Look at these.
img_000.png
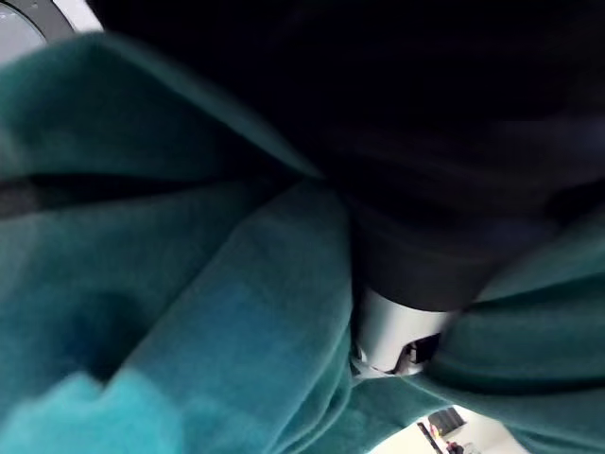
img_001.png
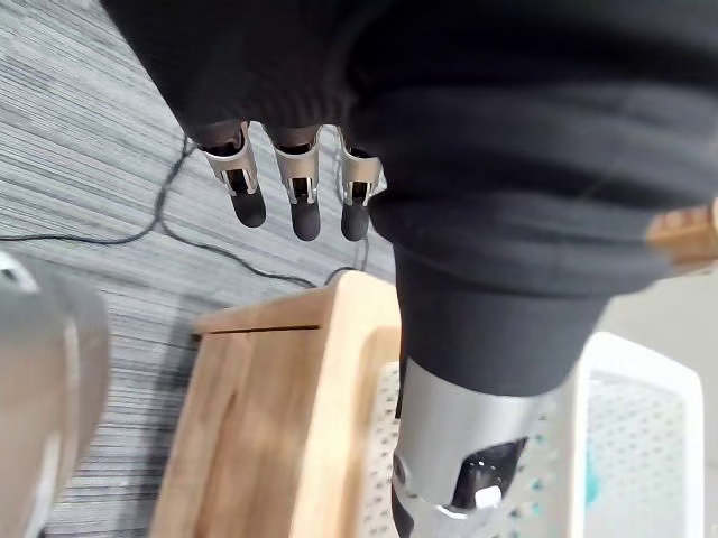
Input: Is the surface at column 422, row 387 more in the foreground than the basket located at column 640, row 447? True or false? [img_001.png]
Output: true
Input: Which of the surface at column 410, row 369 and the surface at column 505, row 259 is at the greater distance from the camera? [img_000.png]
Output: the surface at column 410, row 369
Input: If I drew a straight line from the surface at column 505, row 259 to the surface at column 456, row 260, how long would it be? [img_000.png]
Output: 0.010 m
